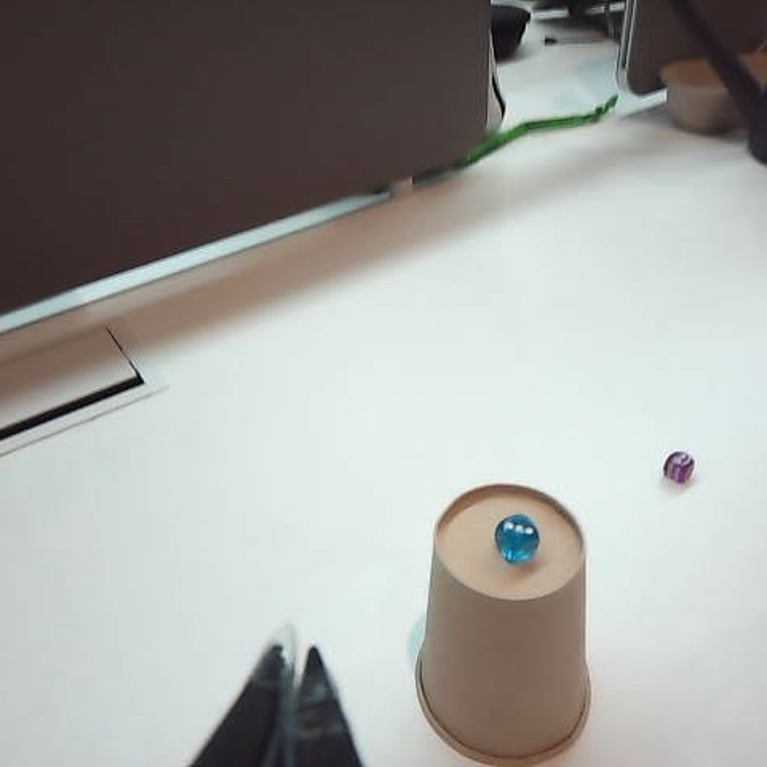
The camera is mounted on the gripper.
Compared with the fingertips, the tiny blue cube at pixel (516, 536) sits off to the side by 6 cm right.
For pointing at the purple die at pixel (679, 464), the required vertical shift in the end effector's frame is down.
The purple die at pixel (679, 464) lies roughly 34 cm from the fingertips.
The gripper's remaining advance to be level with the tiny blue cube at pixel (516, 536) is 13 cm.
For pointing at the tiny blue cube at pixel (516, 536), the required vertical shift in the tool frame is down.
